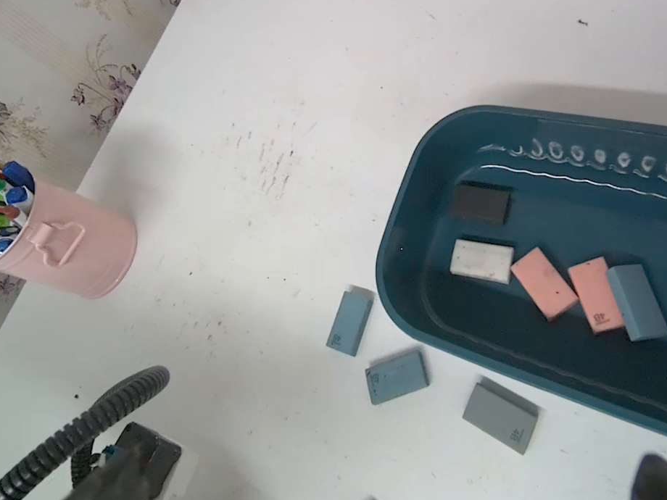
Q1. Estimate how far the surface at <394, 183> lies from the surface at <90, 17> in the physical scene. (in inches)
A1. ~19.5 inches

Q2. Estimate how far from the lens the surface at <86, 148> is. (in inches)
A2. 27.6 inches or so.

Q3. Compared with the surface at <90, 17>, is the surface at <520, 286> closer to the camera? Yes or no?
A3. Yes

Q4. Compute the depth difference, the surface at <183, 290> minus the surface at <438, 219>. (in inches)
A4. Approximately 4.5 inches.

